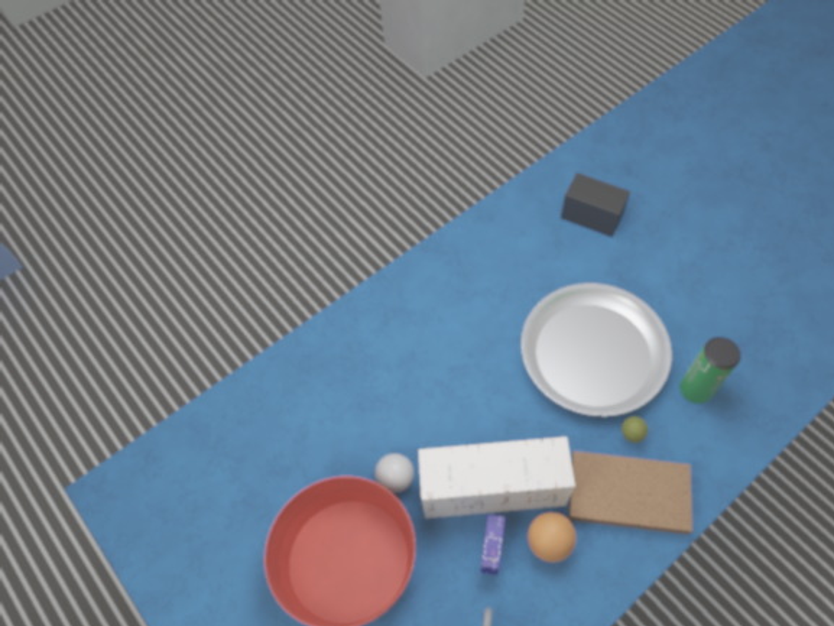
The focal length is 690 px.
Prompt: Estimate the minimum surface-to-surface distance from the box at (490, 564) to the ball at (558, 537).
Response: 3.5 centimetres

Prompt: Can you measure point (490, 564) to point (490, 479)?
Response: 11.5 centimetres

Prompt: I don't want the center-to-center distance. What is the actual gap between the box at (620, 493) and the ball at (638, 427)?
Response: 2.6 centimetres

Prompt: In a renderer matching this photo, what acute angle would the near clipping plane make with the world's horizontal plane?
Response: 31 degrees

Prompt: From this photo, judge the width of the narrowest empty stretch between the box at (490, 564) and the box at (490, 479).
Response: 1.5 centimetres

